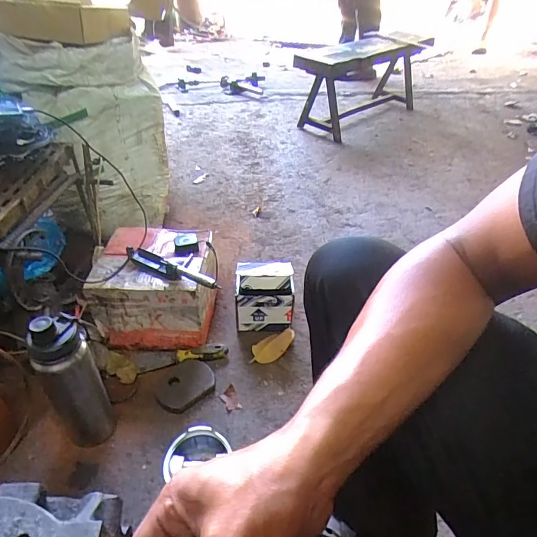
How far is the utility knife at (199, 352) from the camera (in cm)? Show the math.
Edge pixels: (176, 355), (228, 350)
Actual size across the line of sight ≈ 11.0 cm
Apparent size = √((228 − 176)² + (355 − 350)²) = 52 px
Focal length ≈ 420 px
Distance = focal length × actual size ÷ apparent size = 420 × 11.0 ÷ 52 = 88.8 cm
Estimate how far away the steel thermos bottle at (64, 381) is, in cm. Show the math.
Edge pixels: (44, 315), (94, 446)
Actual size across the line of sight ≈ 22.3 cm
Apparent size = √((94 − 44)² + (446 − 315)²) = 140 px
Distance = focal length × actual size ÷ apparent size = 420 × 22.3 ÷ 140 = 66.9 cm
